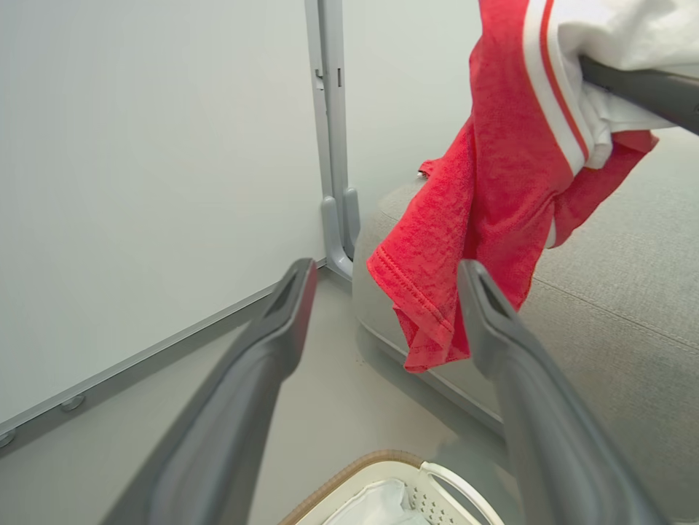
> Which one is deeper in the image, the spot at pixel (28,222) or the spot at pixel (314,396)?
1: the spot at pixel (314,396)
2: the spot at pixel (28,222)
1
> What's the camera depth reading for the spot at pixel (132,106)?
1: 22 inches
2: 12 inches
1
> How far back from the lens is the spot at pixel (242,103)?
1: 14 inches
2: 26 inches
2
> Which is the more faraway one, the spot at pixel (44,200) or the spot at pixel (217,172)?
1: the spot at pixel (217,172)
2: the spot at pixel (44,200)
1
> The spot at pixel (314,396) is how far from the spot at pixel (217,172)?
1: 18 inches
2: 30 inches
1
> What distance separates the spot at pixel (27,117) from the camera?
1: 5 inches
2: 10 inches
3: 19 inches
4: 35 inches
3
